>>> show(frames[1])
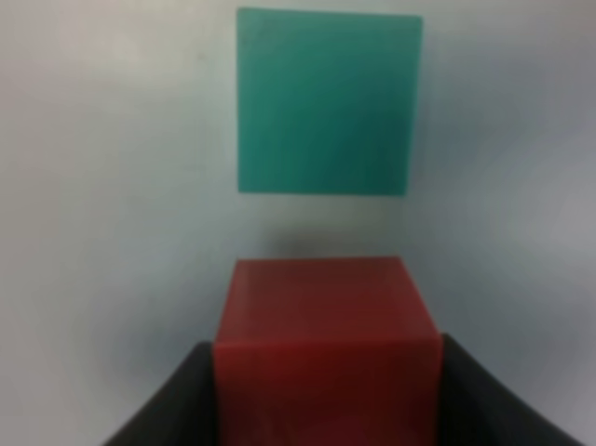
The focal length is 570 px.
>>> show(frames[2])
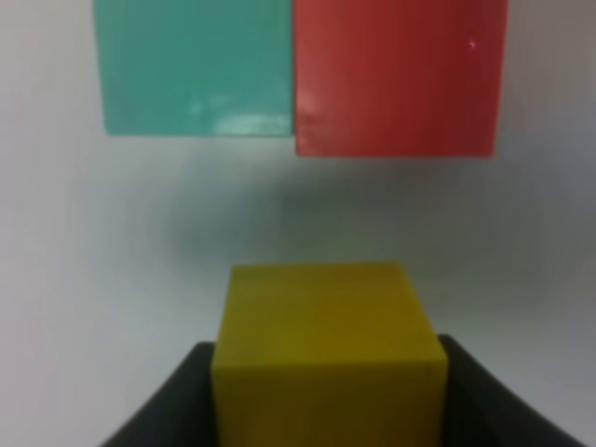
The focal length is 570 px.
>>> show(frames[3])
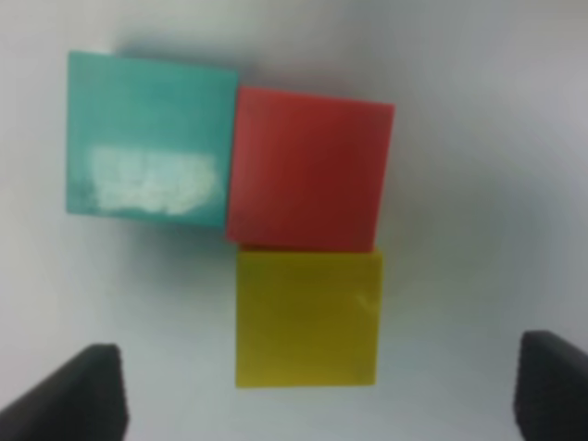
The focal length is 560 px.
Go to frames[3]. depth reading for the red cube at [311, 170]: 0.147 metres
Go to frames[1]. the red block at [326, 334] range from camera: 0.107 metres
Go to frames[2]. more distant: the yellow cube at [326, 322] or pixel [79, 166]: pixel [79, 166]
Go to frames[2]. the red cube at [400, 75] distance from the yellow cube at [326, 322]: 0.051 metres
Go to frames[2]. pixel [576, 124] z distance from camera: 0.146 metres
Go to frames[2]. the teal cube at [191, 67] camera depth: 0.113 metres
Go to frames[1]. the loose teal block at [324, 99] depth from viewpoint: 0.162 metres
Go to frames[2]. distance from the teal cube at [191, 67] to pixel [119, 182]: 0.061 metres
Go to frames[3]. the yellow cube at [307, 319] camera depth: 0.156 metres
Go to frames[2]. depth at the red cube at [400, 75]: 0.111 metres
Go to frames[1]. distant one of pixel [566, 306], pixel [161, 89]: pixel [566, 306]
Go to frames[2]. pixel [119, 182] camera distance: 0.162 metres
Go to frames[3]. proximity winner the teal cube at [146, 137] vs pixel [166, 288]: the teal cube at [146, 137]
